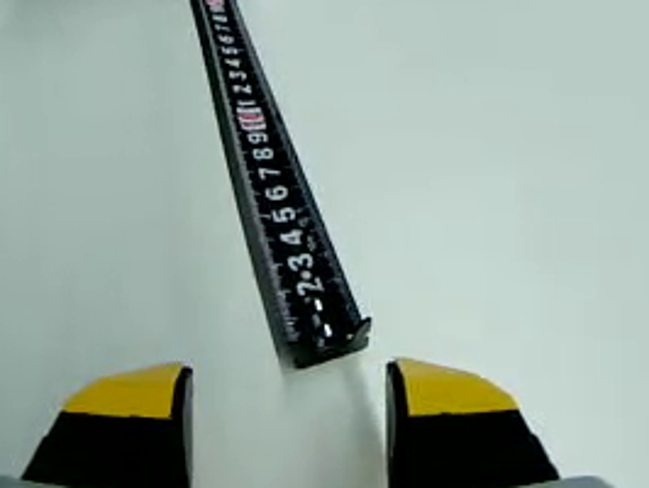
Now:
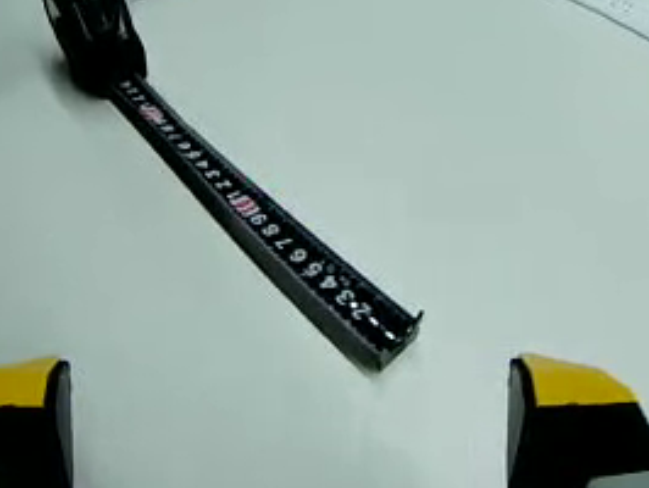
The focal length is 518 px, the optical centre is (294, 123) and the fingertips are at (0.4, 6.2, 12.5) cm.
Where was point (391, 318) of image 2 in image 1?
[337, 311]
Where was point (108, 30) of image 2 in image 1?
out of view
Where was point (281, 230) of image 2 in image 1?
[274, 158]
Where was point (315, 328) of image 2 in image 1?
[256, 285]
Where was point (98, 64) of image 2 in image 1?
out of view
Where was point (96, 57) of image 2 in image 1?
out of view
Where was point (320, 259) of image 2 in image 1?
[298, 207]
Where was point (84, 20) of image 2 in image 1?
out of view
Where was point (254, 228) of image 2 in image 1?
[246, 145]
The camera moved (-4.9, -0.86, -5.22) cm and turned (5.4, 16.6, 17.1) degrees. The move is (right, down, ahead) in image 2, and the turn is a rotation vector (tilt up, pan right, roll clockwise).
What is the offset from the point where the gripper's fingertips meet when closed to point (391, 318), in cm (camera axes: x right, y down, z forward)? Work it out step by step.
Same point in image 1: (337, 311)
Lens distortion: significant, but it mostly cancels in the depth
Without the rotation = (337, 311) rotated by (-5.4, -16.6, -17.1) degrees = (250, 369)
Shift in x = 250 - 391 = -141 px
Pixels from centre = 250 - 294 = -44 px
Depth = (focal length × move right - pixels from centre × move ahead) / shift = (518 × (-4.9) - (-44) × (-5.22)) / (-141) = (-2538.2 - 229.68) / (-141) = -2767.88 / (-141) = 19.6 cm
Right of the camera ≈ 3.9 cm
Down from the camera ≈ 7.9 cm
Offset = (right, down, depth) - fingertips = (3.9, 7.9, 19.6) - (0.4, 6.2, 12.5) = (3.5, 1.7, 7.1) cm
Would the fingertips close on that exact spot? no
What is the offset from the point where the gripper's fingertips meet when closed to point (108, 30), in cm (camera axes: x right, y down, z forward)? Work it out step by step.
Same point in image 1: out of view, so can't triangulate
Depth by eye ≈ 31.5 cm
Right of the camera ≈ -12.0 cm
Down from the camera ≈ -6.0 cm
Offset = (right, down, depth) - fingertips = (-12.0, -6.0, 31.5) - (0.4, 6.2, 12.5) = (-12.4, -12.2, 19.0) cm
Would the fingertips close on that exact spot? no
